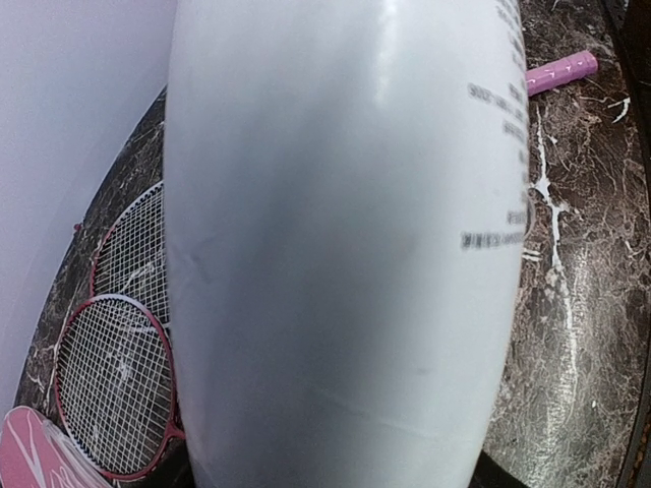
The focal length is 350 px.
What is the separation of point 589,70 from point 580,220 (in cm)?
18.2

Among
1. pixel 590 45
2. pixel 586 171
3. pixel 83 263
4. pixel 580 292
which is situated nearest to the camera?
pixel 580 292

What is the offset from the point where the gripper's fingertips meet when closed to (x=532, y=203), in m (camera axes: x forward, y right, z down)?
(0.161, 0.179, -0.089)

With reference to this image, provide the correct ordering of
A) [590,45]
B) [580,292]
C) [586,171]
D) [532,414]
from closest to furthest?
[532,414] → [580,292] → [586,171] → [590,45]

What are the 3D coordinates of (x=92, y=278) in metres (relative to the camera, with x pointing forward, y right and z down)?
(0.392, -0.295, 0.043)

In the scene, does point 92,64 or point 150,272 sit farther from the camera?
point 92,64

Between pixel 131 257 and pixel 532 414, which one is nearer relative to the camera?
pixel 532 414

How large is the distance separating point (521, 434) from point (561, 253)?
0.466ft

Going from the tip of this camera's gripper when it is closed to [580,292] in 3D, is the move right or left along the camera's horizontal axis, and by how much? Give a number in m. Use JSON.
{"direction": "right", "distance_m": 0.200}

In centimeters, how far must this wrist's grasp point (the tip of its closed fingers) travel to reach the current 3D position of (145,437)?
28.4

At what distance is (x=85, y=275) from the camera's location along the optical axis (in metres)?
0.410

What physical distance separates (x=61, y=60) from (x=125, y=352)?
44.9 centimetres

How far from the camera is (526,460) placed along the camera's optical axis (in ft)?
0.596

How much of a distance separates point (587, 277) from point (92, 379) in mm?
508

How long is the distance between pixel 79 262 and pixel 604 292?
0.609 meters

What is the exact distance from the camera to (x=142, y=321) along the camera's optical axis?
0.334 metres

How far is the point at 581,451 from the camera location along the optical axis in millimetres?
167

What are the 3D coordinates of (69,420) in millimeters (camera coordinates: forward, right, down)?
(319, -306, 217)

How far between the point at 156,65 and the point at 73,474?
2.165 ft

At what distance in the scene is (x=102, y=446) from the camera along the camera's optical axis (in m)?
0.289

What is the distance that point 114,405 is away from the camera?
306 mm

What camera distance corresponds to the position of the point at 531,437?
18.7 cm

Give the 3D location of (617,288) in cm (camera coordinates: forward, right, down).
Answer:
(20.2, 23.7, 3.4)

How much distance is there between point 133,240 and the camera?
1.299ft

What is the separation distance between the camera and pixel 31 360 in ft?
1.281

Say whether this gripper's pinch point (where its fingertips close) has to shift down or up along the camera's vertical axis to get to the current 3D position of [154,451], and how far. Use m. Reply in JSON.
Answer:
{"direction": "down", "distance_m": 0.144}

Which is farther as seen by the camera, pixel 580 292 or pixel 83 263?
pixel 83 263
